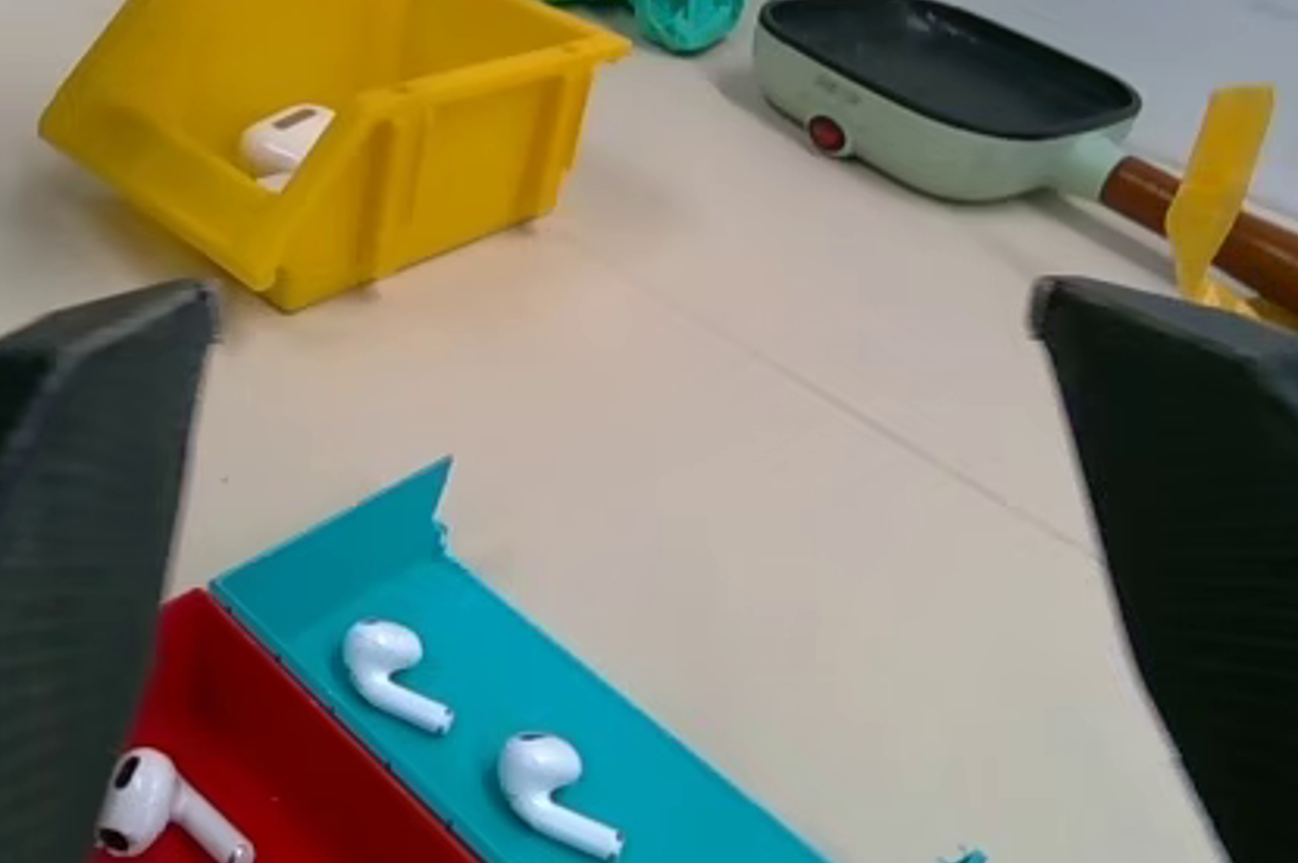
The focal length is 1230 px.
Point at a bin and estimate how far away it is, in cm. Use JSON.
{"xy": [448, 76], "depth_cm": 42.7}
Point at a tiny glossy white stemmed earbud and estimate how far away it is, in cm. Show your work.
Location: (380, 648)
Edge pixels: (367, 621), (414, 723)
Span in pixels = sqrt((414 - 367)^2 + (723 - 621)^2) = 112 px
Real span: about 2.6 cm
Depth = focal length * real span / span in pixels = 1230 * 2.6 / 112 = 28.6 cm
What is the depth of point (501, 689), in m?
0.30
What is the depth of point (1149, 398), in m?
0.08
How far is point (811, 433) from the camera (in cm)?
43.3
